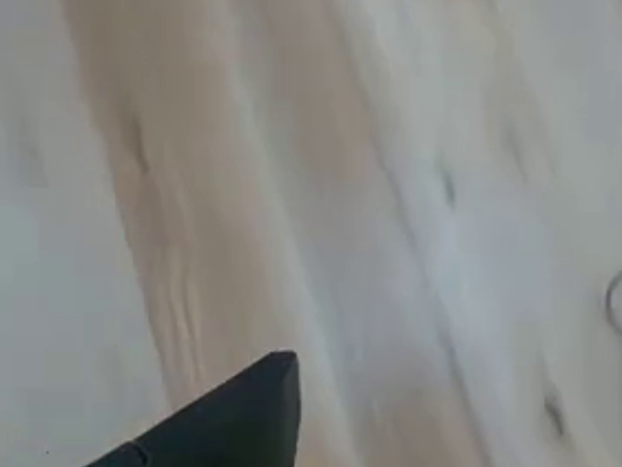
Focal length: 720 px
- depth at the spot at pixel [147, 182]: 207 mm
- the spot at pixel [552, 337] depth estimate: 207 mm
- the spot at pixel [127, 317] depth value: 198 mm
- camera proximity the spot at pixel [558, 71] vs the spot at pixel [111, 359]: the spot at pixel [111, 359]
